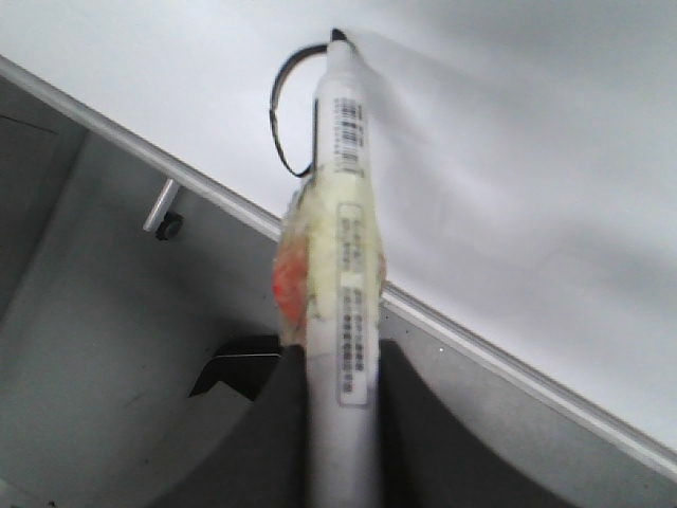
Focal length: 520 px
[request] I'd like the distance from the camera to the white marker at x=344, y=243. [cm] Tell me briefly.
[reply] 10.9 cm.
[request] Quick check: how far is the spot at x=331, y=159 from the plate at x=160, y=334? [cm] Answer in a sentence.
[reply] I don't see any plate in this image.
